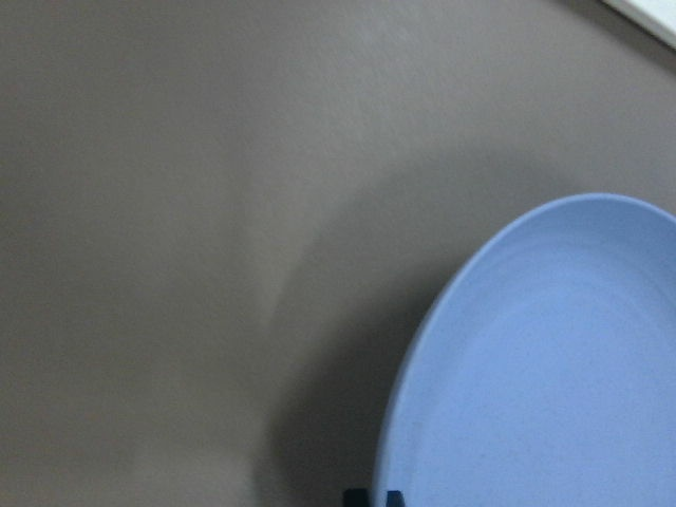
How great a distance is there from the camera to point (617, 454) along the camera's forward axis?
21.8cm

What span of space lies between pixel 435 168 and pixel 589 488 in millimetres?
153

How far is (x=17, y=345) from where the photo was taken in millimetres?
146

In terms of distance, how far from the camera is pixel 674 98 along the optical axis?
290 mm

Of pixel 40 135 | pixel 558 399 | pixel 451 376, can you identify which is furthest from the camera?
pixel 558 399

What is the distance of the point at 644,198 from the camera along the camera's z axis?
27.3 cm

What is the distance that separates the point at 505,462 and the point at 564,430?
0.035m

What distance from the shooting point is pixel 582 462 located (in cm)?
21.0

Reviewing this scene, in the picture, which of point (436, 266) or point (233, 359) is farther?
point (436, 266)

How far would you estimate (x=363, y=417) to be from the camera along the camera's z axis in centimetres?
19.2

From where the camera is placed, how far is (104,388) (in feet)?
0.510

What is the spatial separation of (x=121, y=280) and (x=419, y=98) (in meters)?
0.141

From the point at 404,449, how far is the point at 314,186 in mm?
101

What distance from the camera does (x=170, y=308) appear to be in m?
0.165

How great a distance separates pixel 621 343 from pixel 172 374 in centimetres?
19.6

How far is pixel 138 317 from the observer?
161mm

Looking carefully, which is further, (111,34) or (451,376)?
(451,376)

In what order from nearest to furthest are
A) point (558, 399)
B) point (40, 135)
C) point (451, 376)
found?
1. point (40, 135)
2. point (451, 376)
3. point (558, 399)

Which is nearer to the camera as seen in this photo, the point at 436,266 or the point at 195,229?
the point at 195,229

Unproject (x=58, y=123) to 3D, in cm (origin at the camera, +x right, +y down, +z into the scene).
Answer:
(-8.8, -4.2, 15.5)

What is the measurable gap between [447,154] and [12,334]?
0.576 ft

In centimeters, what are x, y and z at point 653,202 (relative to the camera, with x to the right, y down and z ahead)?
(17.7, -3.1, 27.6)

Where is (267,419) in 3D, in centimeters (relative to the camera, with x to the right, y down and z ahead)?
(-2.5, 5.9, 17.7)
